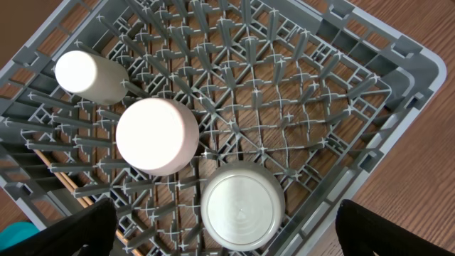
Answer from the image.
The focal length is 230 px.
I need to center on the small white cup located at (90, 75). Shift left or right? From what I can see, left.
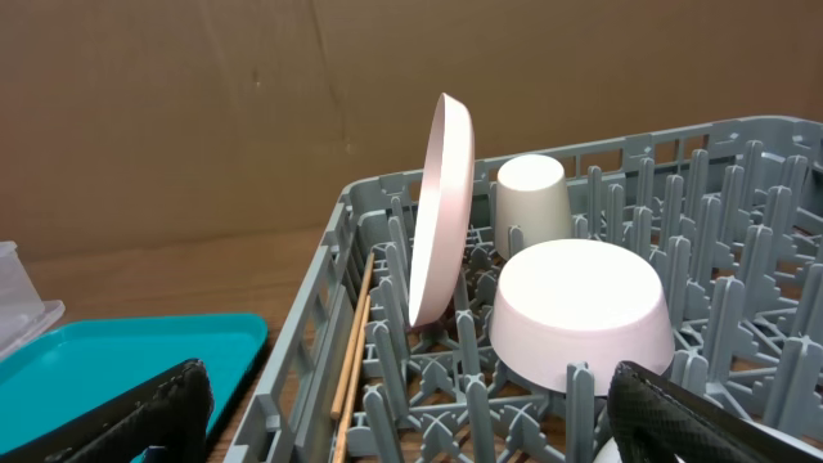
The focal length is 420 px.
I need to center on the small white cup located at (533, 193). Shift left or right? From what I can see, right.
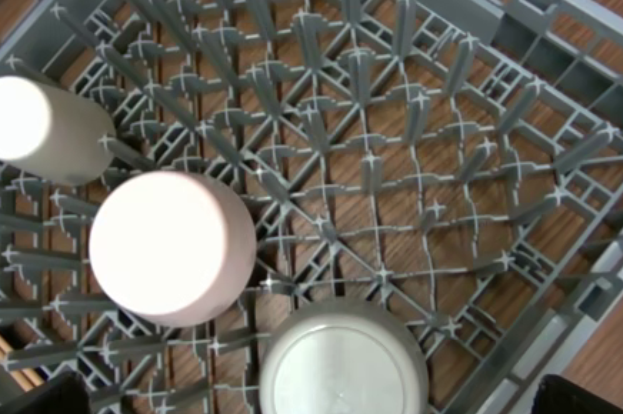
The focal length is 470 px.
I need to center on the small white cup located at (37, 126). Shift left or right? From what I can see, left.
